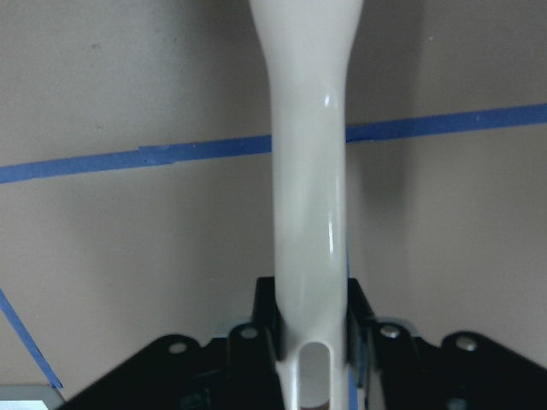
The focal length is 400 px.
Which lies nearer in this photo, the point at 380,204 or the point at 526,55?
the point at 526,55

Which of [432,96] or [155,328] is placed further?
[155,328]

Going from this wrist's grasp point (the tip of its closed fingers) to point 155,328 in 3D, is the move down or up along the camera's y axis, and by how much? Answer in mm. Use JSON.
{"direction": "down", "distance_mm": 51}

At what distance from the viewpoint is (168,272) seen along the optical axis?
258 mm

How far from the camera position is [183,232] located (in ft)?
0.791

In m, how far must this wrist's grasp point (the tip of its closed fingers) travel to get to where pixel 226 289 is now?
0.114

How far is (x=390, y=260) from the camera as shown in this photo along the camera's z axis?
24.1 centimetres

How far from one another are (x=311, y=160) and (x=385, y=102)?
8.3cm

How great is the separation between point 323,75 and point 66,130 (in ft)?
0.501

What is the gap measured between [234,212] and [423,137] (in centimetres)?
11.0

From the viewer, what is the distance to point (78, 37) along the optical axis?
0.618ft

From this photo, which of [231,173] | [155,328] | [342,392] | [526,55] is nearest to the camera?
[342,392]

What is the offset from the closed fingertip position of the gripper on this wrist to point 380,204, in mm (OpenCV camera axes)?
(44, -38, 63)

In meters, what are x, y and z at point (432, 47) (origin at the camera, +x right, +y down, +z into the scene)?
(0.069, -0.071, 0.180)

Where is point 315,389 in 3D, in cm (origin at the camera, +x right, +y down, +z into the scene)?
(1.2, 6.4, 13.7)

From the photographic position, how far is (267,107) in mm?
199

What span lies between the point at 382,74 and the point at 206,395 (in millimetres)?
155

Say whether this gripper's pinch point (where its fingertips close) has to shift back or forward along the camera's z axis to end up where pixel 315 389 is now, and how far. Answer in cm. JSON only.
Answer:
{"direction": "back", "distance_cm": 2.2}

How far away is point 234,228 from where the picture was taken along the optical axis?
9.34 inches

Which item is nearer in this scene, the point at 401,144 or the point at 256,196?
the point at 401,144

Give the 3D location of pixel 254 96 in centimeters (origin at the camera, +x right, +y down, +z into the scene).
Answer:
(-1.3, -5.3, 19.7)

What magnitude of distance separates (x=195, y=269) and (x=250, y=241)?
4.4 cm

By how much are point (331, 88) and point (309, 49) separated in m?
0.014

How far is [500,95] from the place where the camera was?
0.620 ft

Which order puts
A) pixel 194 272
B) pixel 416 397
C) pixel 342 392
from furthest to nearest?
1. pixel 194 272
2. pixel 342 392
3. pixel 416 397

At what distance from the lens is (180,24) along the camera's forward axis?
182mm

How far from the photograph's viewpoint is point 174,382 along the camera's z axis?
98 mm
